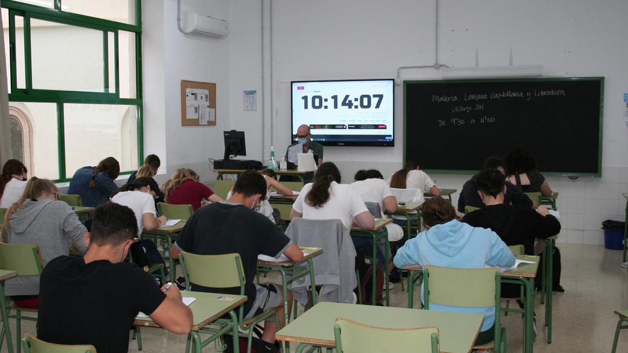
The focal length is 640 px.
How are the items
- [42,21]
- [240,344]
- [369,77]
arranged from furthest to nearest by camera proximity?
[369,77], [42,21], [240,344]

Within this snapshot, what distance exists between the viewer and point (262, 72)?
9671 mm

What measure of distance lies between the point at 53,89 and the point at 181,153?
207cm

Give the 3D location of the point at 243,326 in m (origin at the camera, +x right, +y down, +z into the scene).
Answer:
(-0.39, 0.82, 3.47)

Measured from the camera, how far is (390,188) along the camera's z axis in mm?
6017

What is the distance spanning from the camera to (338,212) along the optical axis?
4.64m

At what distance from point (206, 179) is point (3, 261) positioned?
5.55 metres

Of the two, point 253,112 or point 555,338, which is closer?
point 555,338

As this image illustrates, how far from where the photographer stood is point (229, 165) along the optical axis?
835 centimetres

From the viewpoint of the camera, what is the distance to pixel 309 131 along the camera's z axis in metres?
9.05

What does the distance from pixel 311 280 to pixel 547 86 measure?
17.9 ft

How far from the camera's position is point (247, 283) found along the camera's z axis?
3506 mm

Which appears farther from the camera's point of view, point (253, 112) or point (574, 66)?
point (253, 112)

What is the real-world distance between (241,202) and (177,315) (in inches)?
58.8

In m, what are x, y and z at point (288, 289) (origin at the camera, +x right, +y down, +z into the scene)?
(-0.16, 0.74, 4.14)

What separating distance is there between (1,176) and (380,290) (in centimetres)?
344

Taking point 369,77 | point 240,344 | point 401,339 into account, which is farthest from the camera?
point 369,77

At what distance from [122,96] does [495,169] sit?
577 centimetres

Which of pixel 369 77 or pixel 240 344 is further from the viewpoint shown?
pixel 369 77

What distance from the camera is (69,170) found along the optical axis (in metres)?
7.54

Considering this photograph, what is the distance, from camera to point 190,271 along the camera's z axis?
3459 millimetres

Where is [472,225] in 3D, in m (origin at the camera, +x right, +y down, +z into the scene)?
(1.02, 0.32, 4.10)

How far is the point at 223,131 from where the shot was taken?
934 cm
